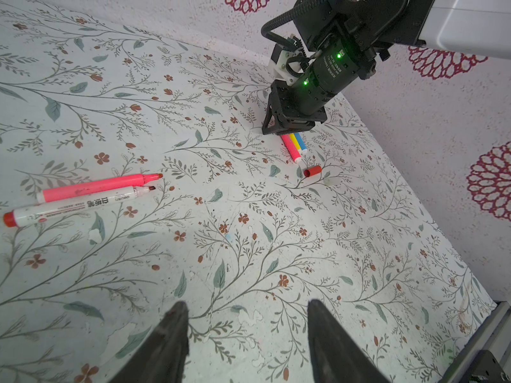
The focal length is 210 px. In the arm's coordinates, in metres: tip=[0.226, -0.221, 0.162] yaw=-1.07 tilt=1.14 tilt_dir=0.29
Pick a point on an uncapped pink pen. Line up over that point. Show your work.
Uncapped pink pen: at (94, 187)
Where the gripper would land: (180, 338)
Offset right in the image ≈ -0.118 m
Offset up in the image ≈ 0.131 m
Image right, in the arm's axes = (cos(yaw), sin(yaw)) = (cos(-1.07), sin(-1.07)) = (0.480, -0.877)
Image up, in the arm's axes = (-sin(yaw), cos(yaw)) = (0.877, 0.480)
Move = offset right * image right + offset up * image up = -0.118 * (0.480, -0.877) + 0.131 * (0.877, 0.480) = (0.058, 0.166) m
Target = tip + move = (0.226, -0.221) + (0.058, 0.166) = (0.284, -0.055) m
Length of the move = sqrt(0.058^2 + 0.166^2) = 0.176 m
Lined up already (within 0.02 m)? 0.176 >= 0.02, so no
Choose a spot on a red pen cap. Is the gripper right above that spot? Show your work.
Red pen cap: at (312, 171)
Where the gripper would land: (180, 338)
Offset right in the image ≈ 0.206 m
Offset up in the image ≈ 0.259 m
Image right, in the arm's axes = (cos(yaw), sin(yaw)) = (cos(-1.07), sin(-1.07)) = (0.480, -0.877)
Image up, in the arm's axes = (-sin(yaw), cos(yaw)) = (0.877, 0.480)
Move = offset right * image right + offset up * image up = 0.206 * (0.480, -0.877) + 0.259 * (0.877, 0.480) = (0.326, -0.056) m
Target = tip + move = (0.226, -0.221) + (0.326, -0.056) = (0.552, -0.277) m
Length of the move = sqrt(0.326^2 + (-0.056)^2) = 0.331 m
Lined up (within 0.02 m)? 0.331 >= 0.02, so no
